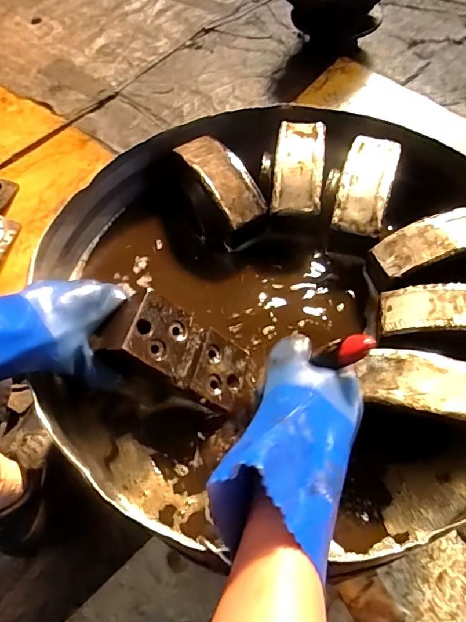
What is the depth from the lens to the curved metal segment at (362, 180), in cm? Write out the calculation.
Edges: (378, 138), (352, 234)
True size parallel to the image plane ≈ 12.3 cm
Apparent size = √((378 - 352)² + (234 - 138)²) = 99 px
Focal length ≈ 460 px
Distance = focal length × true size / apparent size = 460 × 12.3 / 99 = 57.2 cm
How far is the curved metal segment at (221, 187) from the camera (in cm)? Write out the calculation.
Edges: (193, 139), (254, 220)
True size parallel to the image plane ≈ 13.1 cm
Apparent size = √((254 - 193)² + (220 - 139)²) = 101 px
Distance = focal length × true size / apparent size = 460 × 13.1 / 101 = 59.7 cm
